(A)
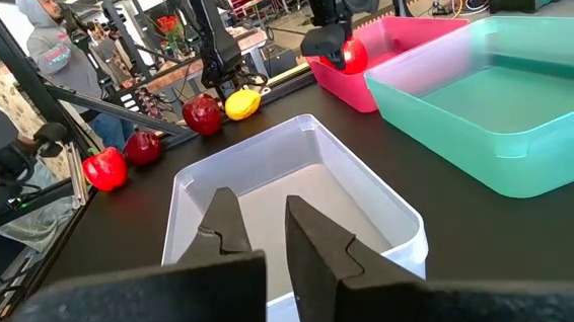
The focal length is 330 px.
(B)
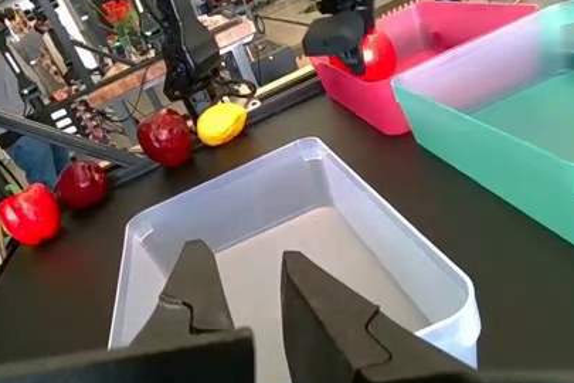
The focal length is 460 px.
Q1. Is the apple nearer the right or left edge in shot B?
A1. left

